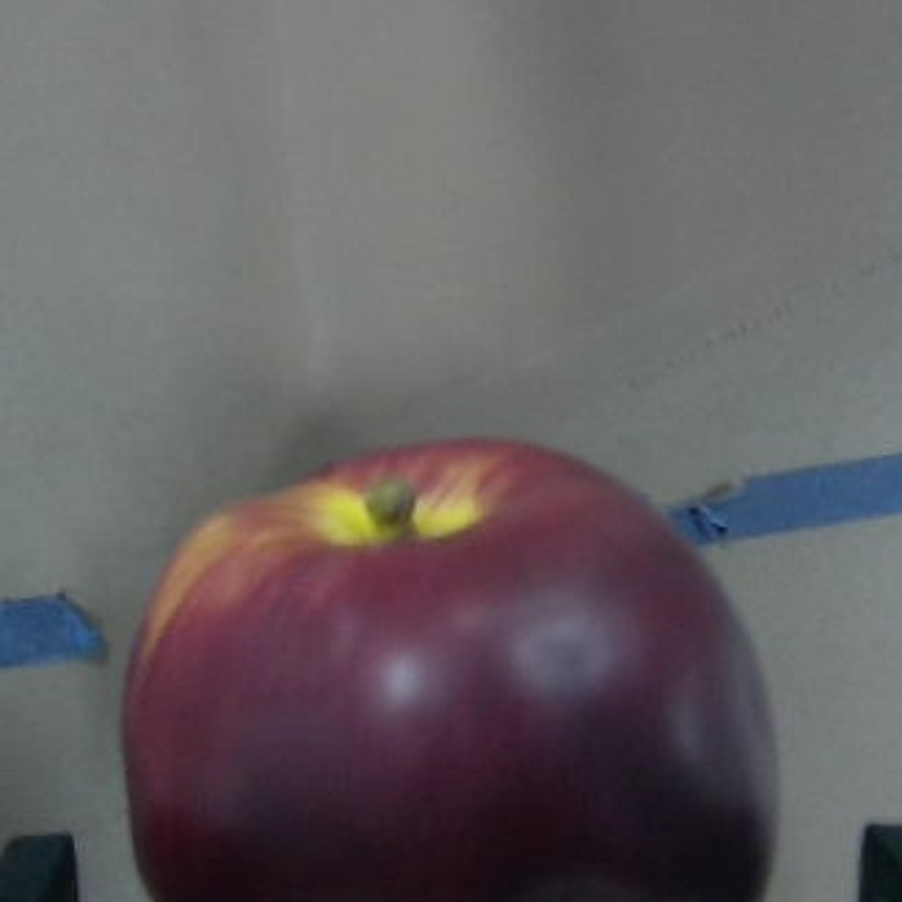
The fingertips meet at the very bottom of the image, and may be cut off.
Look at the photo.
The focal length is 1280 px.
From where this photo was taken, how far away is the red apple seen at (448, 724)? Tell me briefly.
Approximately 154mm.
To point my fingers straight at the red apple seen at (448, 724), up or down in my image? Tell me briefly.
Camera frame says up.
